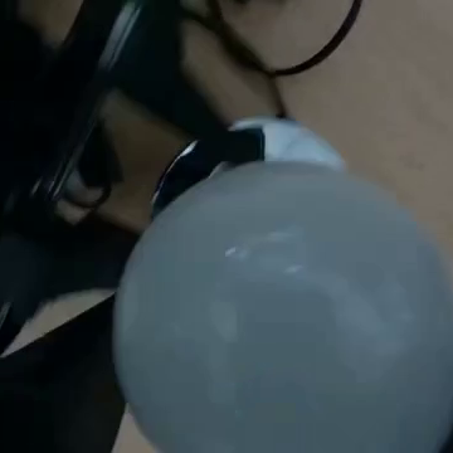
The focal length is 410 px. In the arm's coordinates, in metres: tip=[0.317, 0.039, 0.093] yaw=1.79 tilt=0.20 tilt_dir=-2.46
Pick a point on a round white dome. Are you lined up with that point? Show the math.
Round white dome: at (291, 313)
Going straight down, the gripper lands at: (256, 298)
Offset right in the picture ≈ 0.006 m
Offset up in the picture ≈ 0.012 m, after correcting for the viewing angle (in raw pixels, the point is below the landing spot)
Picture right, in the arm's axes = (cos(yaw), sin(yaw)) = (cos(1.79), sin(1.79)) = (-0.217, 0.976)
Picture up, in the arm's axes = (-sin(yaw), cos(yaw)) = (-0.976, -0.217)
Move = offset right × picture right + offset up × picture up = 0.006 × (-0.217, 0.976) + 0.012 × (-0.976, -0.217) = (-0.013, 0.003) m
Target = tip + move = (0.317, 0.039) + (-0.013, 0.003) = (0.304, 0.042) m
Length of the move = √((-0.013)² + 0.003²) = 0.013 m
Lined up (within 0.02 m)? 0.013 < 0.02, so yes
